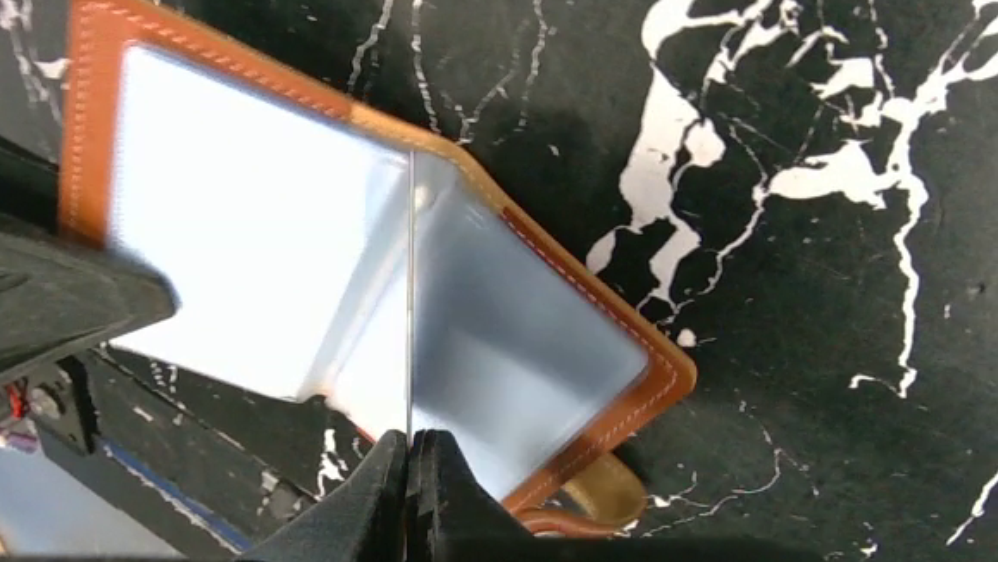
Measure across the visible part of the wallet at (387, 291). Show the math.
True size ≈ 15.2 cm
Opposite edges: (64, 139), (651, 416)
Apparent size = sqrt((651 - 64)^2 + (416 - 139)^2) = 649 px
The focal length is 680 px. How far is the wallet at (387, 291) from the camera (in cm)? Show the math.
Distance = focal length * true size / apparent size = 680 * 15.2 / 649 = 15.9 cm
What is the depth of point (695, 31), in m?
0.120
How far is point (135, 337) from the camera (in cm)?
19.5
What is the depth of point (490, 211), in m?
0.150
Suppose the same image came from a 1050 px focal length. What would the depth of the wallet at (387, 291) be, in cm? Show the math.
Distance = focal length * true size / apparent size = 1050 * 15.2 / 649 = 24.6 cm
